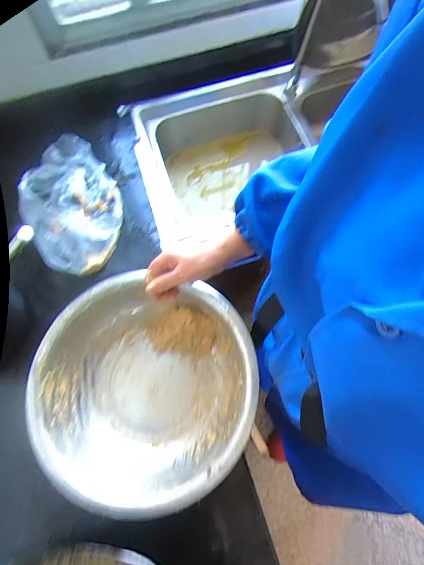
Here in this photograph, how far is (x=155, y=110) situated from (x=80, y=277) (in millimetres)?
463

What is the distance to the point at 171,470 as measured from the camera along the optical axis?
0.532 meters

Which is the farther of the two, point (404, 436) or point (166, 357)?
point (166, 357)

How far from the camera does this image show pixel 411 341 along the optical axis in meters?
0.178

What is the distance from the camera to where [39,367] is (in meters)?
0.524

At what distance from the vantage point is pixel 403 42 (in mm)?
179

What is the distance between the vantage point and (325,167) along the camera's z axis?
0.812 ft

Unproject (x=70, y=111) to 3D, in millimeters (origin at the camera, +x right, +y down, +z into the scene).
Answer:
(-354, -429, 804)

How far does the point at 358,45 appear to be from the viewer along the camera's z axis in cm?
80.6

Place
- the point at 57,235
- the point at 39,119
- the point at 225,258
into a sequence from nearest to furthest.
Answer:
1. the point at 225,258
2. the point at 57,235
3. the point at 39,119

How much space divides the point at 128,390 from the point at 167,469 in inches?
6.15

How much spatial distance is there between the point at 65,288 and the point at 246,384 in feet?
1.465

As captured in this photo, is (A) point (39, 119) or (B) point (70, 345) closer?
(B) point (70, 345)

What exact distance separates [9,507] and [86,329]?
34.8cm

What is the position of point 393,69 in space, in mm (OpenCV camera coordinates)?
(107, -126, 190)

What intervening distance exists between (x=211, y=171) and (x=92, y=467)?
756 millimetres

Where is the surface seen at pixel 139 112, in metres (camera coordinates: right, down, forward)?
(-0.183, -0.427, 0.809)

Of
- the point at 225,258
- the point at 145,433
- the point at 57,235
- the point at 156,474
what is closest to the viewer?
the point at 225,258

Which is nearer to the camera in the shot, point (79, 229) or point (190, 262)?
point (190, 262)

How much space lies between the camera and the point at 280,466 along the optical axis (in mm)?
1198

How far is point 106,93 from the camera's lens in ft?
2.612

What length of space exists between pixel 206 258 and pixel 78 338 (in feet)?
0.990

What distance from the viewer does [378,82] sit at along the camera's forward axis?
0.199 m
